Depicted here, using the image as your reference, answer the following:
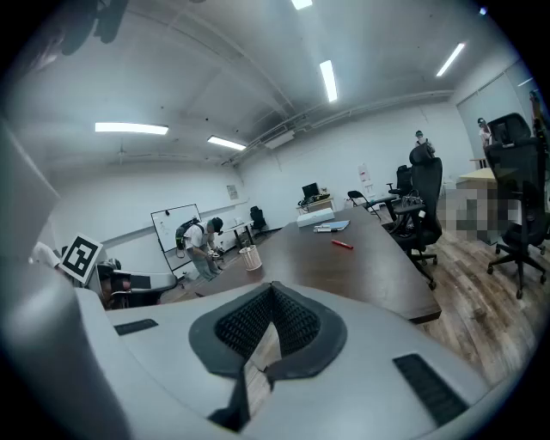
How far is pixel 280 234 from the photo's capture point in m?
1.15

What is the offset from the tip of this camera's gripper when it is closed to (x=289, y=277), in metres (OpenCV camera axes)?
(0.065, 0.168, 0.346)

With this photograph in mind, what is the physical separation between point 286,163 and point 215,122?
255.1cm

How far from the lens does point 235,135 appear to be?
3591mm

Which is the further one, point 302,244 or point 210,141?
point 210,141

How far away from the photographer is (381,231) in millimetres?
506

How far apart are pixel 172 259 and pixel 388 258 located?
3523 millimetres

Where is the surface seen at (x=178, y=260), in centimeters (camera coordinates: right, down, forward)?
(-223.1, 102.1, 256.6)

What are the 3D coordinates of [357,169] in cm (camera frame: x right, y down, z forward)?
(240.2, -137.1, 323.7)

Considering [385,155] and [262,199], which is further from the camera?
[262,199]

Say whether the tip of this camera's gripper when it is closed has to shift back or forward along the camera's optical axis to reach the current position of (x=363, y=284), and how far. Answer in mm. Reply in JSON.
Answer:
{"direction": "forward", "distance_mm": 174}

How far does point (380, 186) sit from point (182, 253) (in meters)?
5.46

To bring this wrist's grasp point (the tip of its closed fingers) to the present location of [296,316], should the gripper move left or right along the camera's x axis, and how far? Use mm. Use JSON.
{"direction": "right", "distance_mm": 23}

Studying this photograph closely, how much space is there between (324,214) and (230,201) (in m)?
4.08

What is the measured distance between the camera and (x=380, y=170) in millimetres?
2917

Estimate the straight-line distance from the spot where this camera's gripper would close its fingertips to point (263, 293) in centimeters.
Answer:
1.4

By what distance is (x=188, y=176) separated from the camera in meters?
3.34

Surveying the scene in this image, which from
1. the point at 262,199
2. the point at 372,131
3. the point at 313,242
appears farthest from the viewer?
the point at 262,199

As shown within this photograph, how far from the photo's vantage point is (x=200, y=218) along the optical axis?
334.7 cm

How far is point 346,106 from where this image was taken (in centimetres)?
270.9

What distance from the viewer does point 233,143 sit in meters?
3.13

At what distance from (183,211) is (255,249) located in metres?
3.20

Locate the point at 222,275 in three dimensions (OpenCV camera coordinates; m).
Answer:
(-0.273, 0.310, 0.632)

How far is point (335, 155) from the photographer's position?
3.45 m

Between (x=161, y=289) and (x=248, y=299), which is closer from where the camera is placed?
(x=248, y=299)

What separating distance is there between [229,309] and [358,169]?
4238mm

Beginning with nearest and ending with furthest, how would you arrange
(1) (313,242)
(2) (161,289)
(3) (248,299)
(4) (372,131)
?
(3) (248,299) < (2) (161,289) < (1) (313,242) < (4) (372,131)
